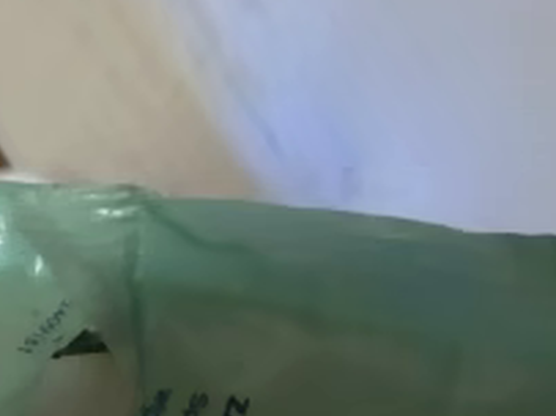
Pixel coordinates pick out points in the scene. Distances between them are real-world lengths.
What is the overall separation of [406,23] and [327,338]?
0.227 m

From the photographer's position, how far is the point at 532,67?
265 millimetres

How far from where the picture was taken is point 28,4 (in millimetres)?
373

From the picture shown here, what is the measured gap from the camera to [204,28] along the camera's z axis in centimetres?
32.5

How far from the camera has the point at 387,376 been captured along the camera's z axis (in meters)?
0.065

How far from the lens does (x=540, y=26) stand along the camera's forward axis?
259 millimetres

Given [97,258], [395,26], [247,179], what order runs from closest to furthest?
1. [97,258]
2. [395,26]
3. [247,179]

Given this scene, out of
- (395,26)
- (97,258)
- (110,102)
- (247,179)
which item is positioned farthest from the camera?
(110,102)

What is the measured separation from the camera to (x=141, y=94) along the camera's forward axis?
35.6 centimetres

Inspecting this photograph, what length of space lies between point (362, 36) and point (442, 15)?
27 mm

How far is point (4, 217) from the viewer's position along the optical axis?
74 millimetres

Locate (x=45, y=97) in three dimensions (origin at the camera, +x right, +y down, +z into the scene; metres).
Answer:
(-0.104, -0.049, 0.390)

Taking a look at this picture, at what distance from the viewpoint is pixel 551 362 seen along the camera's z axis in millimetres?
66

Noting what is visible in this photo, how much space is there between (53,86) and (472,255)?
1.105 feet

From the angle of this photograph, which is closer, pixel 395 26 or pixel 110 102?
pixel 395 26

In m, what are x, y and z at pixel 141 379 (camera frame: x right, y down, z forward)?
(-0.010, 0.013, 0.066)

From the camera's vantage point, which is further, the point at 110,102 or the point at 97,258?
the point at 110,102

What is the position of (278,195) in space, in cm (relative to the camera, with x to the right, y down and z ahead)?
(-0.1, -0.4, 33.5)

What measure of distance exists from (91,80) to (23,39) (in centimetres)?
4.2

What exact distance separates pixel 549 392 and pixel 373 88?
235 mm

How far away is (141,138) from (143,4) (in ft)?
0.181

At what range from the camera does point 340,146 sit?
311mm
